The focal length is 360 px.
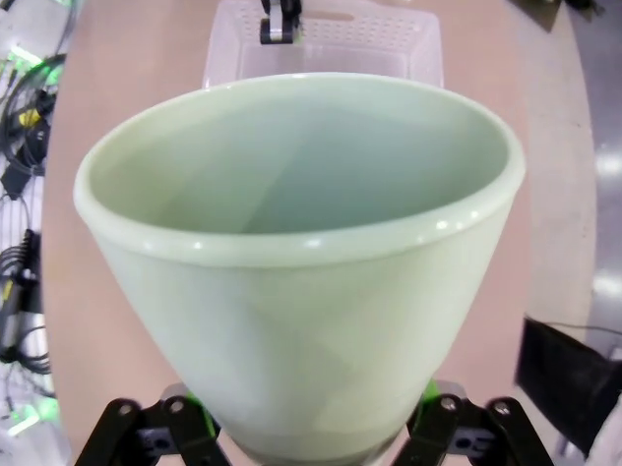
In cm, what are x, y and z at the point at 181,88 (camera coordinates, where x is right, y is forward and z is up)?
(-14.5, 36.1, 16.3)

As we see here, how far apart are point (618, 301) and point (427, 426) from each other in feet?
6.139

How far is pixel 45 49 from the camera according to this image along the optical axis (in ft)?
1.516

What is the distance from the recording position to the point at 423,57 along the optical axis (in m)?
0.333

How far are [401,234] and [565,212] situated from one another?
1575mm

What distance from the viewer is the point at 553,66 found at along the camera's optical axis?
47.52 inches

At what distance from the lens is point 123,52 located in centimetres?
36.0

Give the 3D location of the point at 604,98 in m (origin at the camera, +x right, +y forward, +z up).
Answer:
(1.422, 1.215, 0.669)

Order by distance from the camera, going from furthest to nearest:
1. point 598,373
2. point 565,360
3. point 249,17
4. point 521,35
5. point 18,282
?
point 521,35 → point 565,360 → point 598,373 → point 18,282 → point 249,17

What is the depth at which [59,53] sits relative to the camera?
480 mm

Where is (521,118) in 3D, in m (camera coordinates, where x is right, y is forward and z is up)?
(0.254, 0.365, 0.141)

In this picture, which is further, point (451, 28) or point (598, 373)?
point (598, 373)

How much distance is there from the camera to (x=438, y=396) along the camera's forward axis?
95 millimetres

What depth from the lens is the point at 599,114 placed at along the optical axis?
1.215 meters

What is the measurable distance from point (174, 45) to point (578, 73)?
172.9 centimetres

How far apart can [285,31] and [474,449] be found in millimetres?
291

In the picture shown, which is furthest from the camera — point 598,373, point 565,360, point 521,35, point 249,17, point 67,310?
point 521,35

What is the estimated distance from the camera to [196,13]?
0.361m

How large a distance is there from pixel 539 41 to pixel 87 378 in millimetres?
1881

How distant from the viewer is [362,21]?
30.5 cm

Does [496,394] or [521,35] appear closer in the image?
[496,394]

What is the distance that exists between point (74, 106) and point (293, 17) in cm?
30.0
